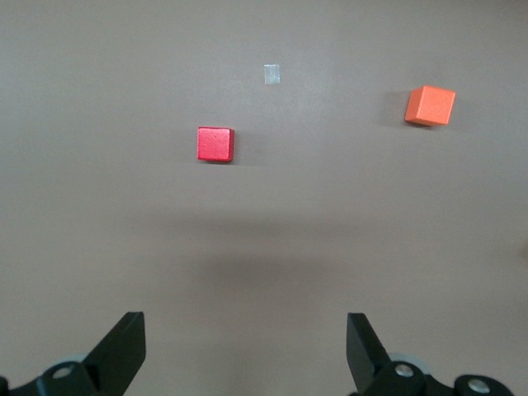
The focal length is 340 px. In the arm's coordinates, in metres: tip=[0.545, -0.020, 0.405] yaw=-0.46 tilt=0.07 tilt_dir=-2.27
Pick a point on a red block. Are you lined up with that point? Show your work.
Red block: pixel (215, 142)
Where the gripper would land: (266, 189)
Offset right in the image ~ -0.074 m
Offset up in the image ~ 0.079 m
Image right, in the arm's axes = (cos(yaw), sin(yaw)) = (cos(-0.46), sin(-0.46)) = (0.896, -0.444)
Image up, in the arm's axes = (-sin(yaw), cos(yaw)) = (0.444, 0.896)
Move = offset right * image right + offset up * image up = -0.074 * (0.896, -0.444) + 0.079 * (0.444, 0.896) = (-0.031, 0.104) m
Target = tip + move = (0.545, -0.020) + (-0.031, 0.104) = (0.514, 0.084) m
Distance to move = sqrt((-0.031)**2 + 0.104**2) = 0.109 m
Lined up (within 0.02 m)? 0.109 >= 0.02, so no
